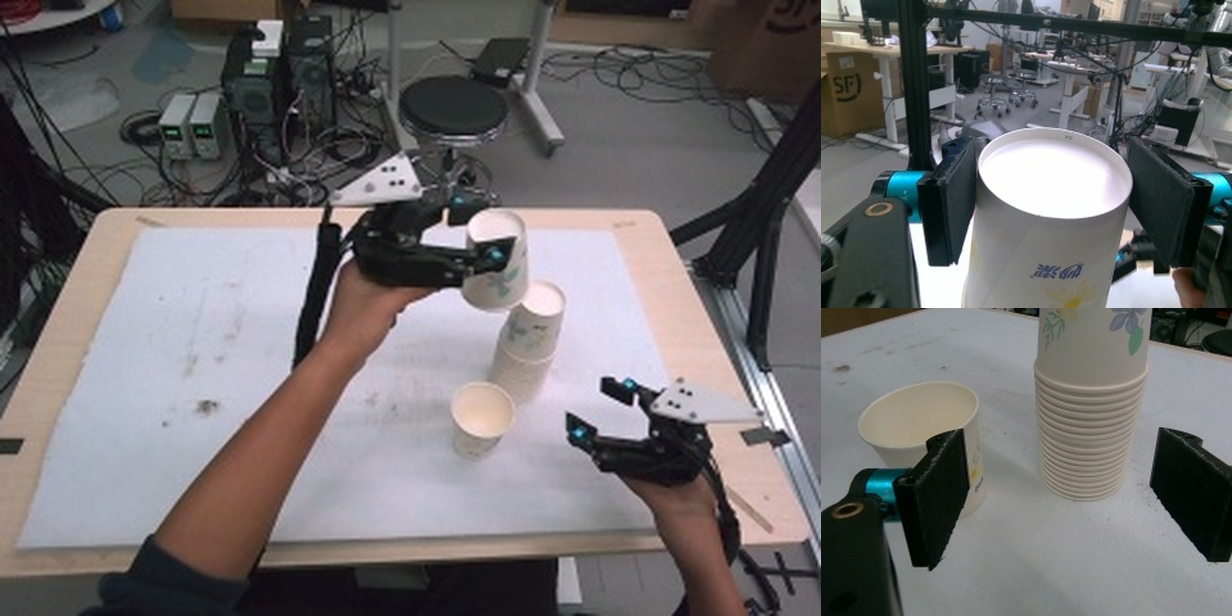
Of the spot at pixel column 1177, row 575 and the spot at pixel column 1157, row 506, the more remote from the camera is the spot at pixel column 1157, row 506.
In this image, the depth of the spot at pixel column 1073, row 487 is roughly 8.1 inches.
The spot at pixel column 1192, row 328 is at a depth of 77.8 inches.
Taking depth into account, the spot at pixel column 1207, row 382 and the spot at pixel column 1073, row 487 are 10.2 inches apart.
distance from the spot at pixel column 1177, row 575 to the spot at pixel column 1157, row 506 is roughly 2.1 inches
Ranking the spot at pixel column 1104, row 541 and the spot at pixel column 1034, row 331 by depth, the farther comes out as the spot at pixel column 1034, row 331.
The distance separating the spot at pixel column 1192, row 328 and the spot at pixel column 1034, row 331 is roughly 80.2 inches.
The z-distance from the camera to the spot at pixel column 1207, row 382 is 13.2 inches.
